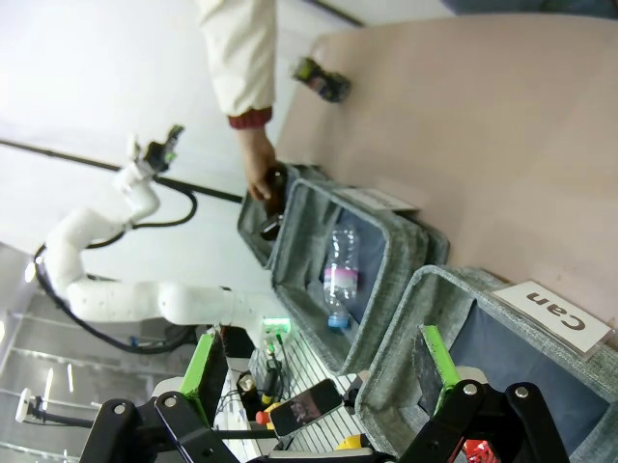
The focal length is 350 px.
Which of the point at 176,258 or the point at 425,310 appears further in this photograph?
the point at 176,258

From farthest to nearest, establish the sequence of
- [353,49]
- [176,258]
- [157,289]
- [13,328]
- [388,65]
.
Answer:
[13,328]
[176,258]
[157,289]
[353,49]
[388,65]

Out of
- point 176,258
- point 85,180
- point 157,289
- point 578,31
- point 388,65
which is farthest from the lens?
point 176,258

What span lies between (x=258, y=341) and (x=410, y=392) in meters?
0.730

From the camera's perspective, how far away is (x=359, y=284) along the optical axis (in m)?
0.580

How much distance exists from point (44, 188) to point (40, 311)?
263.2 centimetres

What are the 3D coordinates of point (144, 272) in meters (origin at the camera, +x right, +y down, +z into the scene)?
(-0.869, 0.178, 1.701)

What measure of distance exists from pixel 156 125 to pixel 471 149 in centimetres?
126.5

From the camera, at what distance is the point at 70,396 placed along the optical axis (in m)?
2.577

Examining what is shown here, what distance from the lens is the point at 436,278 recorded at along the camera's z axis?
35.9 centimetres

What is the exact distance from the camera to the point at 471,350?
362 mm

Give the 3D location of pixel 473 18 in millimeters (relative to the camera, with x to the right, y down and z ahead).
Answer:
(254, -341, 425)

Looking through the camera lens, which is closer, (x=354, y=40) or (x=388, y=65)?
(x=388, y=65)

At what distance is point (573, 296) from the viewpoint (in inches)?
10.72

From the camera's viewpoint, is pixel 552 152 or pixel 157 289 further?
pixel 157 289

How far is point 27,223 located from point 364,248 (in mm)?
1750

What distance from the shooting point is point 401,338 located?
15.11 inches

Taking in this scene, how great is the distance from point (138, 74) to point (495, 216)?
1.342 meters

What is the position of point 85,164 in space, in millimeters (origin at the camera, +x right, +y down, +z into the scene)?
(-899, -298, 1185)

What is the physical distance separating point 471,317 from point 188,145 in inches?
51.83

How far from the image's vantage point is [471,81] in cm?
42.7

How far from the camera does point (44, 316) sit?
2998 mm

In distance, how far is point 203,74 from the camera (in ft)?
4.043
